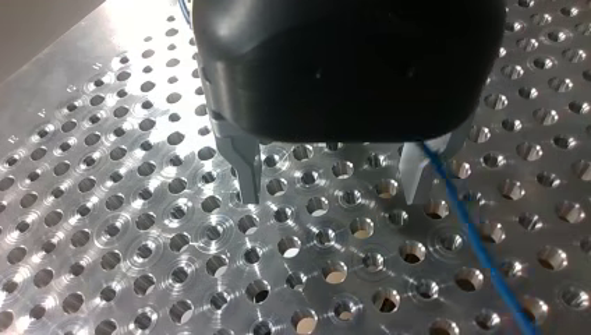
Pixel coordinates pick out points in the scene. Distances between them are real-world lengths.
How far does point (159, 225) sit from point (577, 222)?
0.158 meters

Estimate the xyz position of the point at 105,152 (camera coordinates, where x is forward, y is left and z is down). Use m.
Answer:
(0.205, 0.094, -0.013)

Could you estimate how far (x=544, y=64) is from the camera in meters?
0.189

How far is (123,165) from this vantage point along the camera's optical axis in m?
0.199

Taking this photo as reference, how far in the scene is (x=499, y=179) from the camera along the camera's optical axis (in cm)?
16.2

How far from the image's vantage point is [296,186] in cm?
17.6

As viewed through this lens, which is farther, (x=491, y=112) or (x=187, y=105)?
(x=187, y=105)

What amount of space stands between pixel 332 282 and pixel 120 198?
102 mm

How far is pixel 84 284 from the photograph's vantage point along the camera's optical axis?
0.549 ft

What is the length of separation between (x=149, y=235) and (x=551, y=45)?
0.645ft

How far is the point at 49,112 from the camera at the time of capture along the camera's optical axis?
0.229 meters

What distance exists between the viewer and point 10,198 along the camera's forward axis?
0.199 meters

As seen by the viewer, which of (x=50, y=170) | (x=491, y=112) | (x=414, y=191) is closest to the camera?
(x=414, y=191)

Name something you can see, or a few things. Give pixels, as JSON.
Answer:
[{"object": "cable", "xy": [473, 236]}]

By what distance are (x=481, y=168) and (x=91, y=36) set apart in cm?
23.8

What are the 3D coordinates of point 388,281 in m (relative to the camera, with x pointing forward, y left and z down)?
(0.148, -0.031, 0.035)

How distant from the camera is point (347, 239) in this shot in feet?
0.521

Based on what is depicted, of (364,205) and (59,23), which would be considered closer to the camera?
(364,205)
